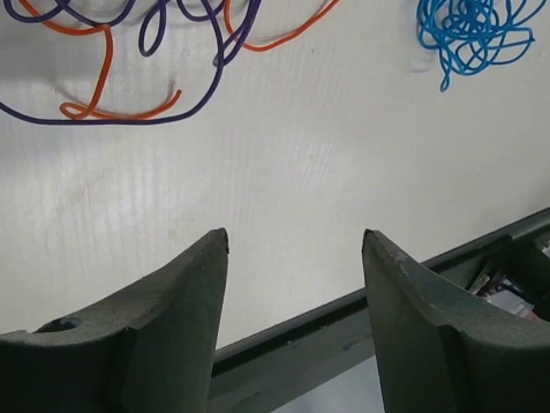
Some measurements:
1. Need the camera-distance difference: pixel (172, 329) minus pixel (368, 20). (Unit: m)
-0.123 m
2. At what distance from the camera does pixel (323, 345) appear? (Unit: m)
0.452 m
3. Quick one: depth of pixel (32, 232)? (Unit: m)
0.192 m
